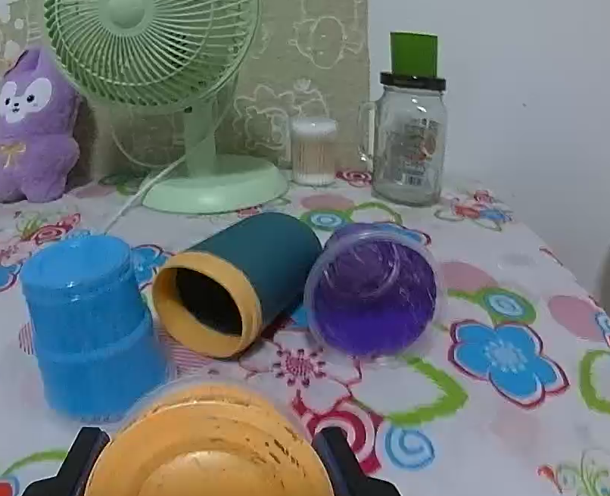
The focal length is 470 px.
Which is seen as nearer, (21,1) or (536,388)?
(536,388)

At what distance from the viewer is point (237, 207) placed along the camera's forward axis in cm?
47.9

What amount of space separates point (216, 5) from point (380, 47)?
0.278 m

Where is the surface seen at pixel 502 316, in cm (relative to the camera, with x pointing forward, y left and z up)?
(31.0, -14.3, -4.3)

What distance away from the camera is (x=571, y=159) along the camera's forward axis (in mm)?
626

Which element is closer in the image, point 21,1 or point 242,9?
point 242,9

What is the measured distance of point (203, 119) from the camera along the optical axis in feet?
1.621

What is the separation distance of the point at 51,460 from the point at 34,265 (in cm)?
9.3

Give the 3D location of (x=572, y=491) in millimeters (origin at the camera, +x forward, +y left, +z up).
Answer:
(172, -134, -105)

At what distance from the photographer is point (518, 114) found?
0.603m

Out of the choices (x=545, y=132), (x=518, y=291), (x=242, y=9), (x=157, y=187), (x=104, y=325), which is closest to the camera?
(x=104, y=325)

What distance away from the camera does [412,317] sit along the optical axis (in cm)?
26.4

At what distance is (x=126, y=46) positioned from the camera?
1.202 feet

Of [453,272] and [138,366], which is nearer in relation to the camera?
[138,366]

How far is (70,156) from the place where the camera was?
52.9 cm

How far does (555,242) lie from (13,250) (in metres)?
0.748

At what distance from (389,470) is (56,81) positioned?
0.568 metres

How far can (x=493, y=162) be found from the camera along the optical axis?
63.2cm

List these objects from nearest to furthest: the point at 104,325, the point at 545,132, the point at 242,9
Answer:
1. the point at 104,325
2. the point at 242,9
3. the point at 545,132

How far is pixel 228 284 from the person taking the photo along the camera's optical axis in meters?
0.233

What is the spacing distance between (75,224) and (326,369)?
335 millimetres

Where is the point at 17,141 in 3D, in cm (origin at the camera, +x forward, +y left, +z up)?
(49.6, 35.1, 14.9)

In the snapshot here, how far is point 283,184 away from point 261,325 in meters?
0.306
